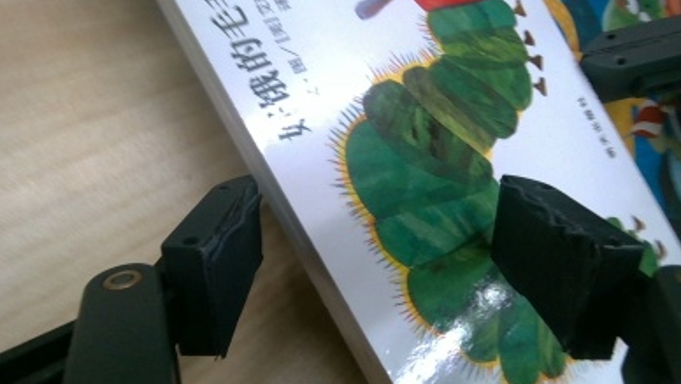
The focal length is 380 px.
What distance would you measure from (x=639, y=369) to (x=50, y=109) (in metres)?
0.14

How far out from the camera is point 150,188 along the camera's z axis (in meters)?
0.11

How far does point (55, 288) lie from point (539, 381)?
134mm

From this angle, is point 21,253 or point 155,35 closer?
point 21,253

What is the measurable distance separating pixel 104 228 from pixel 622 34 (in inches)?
7.57

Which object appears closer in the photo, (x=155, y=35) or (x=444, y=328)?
(x=444, y=328)

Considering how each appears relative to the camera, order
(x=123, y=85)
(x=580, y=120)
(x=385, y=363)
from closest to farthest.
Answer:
(x=385, y=363) → (x=123, y=85) → (x=580, y=120)

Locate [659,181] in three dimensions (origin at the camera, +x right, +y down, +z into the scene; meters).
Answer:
(0.148, -0.005, 0.176)

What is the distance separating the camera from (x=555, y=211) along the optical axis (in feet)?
0.25

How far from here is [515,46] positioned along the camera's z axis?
133 mm

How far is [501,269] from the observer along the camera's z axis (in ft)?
0.30

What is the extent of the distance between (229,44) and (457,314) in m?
0.09

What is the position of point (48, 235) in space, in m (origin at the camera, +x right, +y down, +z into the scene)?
(-0.076, 0.011, 0.098)

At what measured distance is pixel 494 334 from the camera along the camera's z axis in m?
0.10

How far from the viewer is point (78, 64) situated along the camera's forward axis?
4.29 inches

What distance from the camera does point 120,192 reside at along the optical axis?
10.7 centimetres

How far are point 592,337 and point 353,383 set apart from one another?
0.08 m

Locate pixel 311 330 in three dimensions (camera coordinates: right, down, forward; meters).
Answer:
(-0.009, 0.045, 0.122)

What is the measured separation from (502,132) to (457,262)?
4.7cm

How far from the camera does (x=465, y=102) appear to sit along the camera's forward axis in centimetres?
11.9

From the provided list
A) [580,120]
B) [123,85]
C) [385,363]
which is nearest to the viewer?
[385,363]

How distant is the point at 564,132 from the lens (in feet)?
0.44
